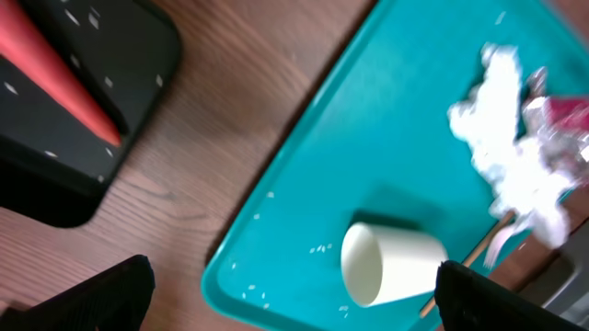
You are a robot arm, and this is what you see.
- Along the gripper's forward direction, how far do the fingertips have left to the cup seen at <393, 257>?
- 12.9cm
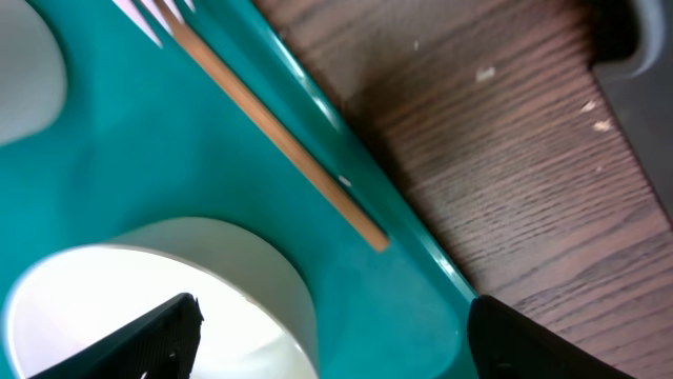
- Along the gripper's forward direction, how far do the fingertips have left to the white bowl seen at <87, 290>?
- 3.3cm
